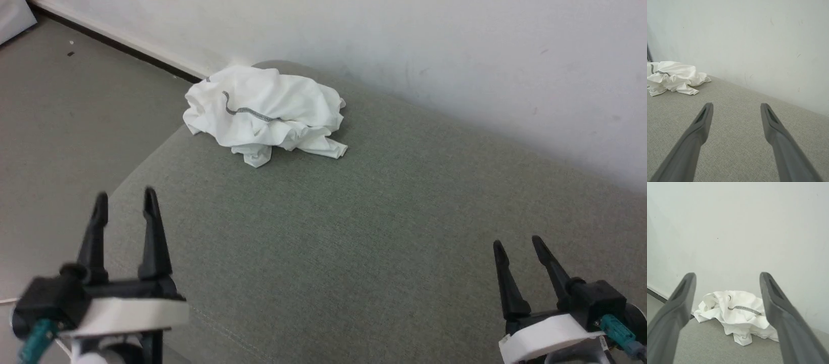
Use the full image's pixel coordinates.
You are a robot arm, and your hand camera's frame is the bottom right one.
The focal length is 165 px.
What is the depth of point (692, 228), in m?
0.99
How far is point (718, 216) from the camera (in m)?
0.87
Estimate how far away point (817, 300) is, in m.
0.65
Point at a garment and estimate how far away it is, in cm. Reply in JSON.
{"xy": [738, 312], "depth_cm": 43.0}
